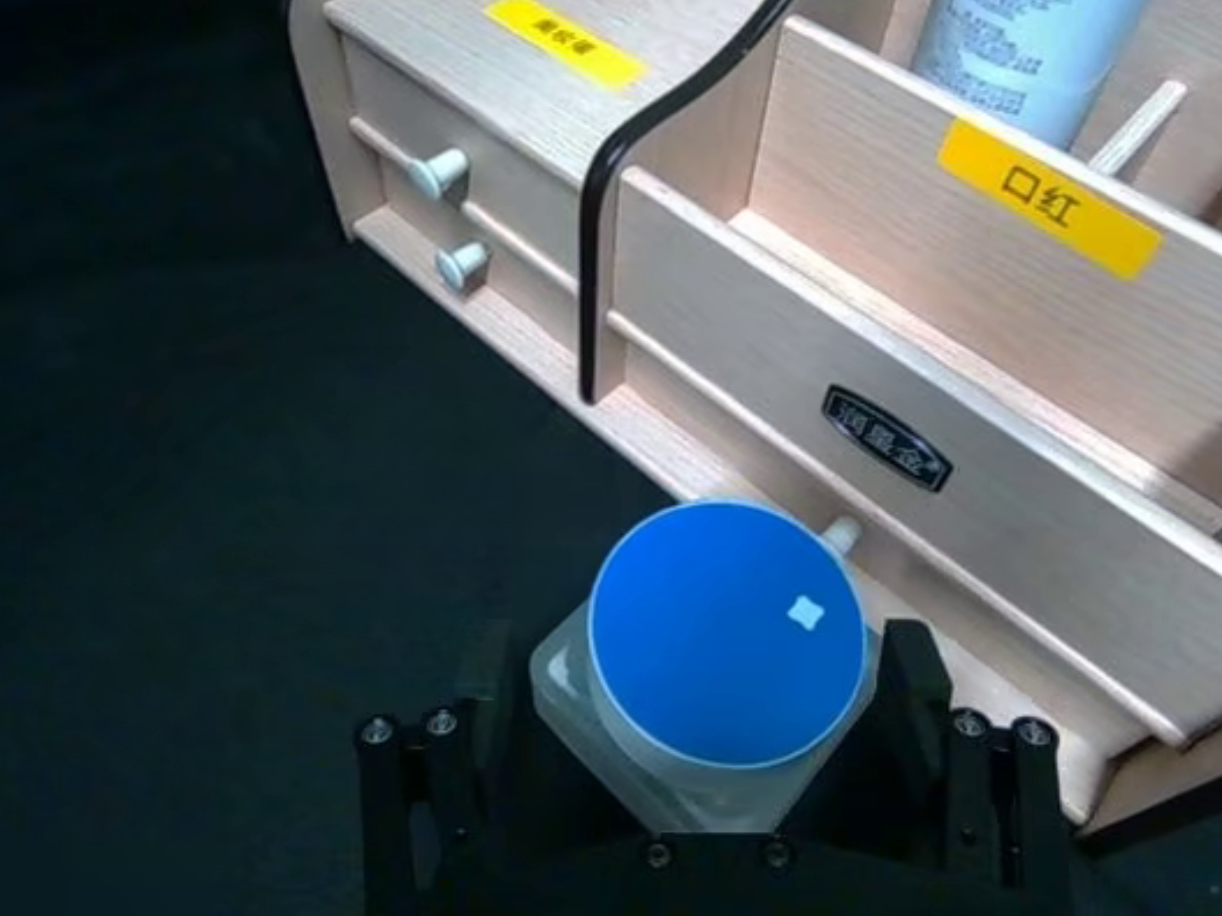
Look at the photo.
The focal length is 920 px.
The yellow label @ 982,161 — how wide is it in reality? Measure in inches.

Something like 0.5 in.

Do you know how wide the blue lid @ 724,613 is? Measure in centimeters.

Something like 5.3 cm.

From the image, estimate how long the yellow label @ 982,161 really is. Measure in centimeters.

Probably 5.0 cm.

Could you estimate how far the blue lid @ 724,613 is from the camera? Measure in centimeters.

That's 17.7 cm.

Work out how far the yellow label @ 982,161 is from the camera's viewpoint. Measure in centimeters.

About 20.1 cm.

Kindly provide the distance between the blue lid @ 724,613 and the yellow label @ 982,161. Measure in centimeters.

Roughly 11.3 cm in a straight line.

